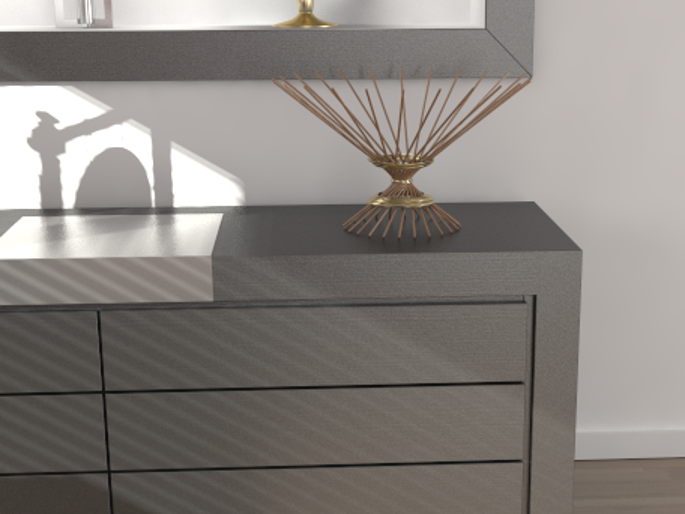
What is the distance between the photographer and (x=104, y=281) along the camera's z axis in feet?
7.62

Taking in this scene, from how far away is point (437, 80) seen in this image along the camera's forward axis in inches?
111

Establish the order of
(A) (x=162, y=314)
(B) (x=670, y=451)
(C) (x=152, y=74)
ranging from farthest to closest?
1. (B) (x=670, y=451)
2. (C) (x=152, y=74)
3. (A) (x=162, y=314)

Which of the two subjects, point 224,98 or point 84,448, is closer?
point 84,448

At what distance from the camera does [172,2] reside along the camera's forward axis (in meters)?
3.03

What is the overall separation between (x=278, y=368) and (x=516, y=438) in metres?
0.45

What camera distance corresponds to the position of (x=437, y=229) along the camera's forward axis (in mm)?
2540

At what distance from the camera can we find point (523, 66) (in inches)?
111

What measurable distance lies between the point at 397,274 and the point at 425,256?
0.19ft

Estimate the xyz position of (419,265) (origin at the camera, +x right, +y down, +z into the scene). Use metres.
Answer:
(0.14, 0.02, 2.34)

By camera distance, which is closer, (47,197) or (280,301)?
(280,301)

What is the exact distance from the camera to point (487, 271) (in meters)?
2.34

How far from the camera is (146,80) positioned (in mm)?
2792

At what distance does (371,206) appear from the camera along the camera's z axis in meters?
2.54

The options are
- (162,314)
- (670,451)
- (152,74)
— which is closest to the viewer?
(162,314)

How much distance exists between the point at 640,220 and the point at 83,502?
134 centimetres

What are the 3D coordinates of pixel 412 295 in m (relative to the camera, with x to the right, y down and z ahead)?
(0.12, 0.07, 2.35)

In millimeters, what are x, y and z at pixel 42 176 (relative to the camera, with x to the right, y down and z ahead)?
(-629, -167, 2846)

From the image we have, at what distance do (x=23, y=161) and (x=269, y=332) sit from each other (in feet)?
2.61

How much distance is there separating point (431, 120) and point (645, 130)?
46cm

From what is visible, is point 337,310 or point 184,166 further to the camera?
point 184,166

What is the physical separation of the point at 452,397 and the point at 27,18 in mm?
1343

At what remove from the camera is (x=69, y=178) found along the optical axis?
9.34ft
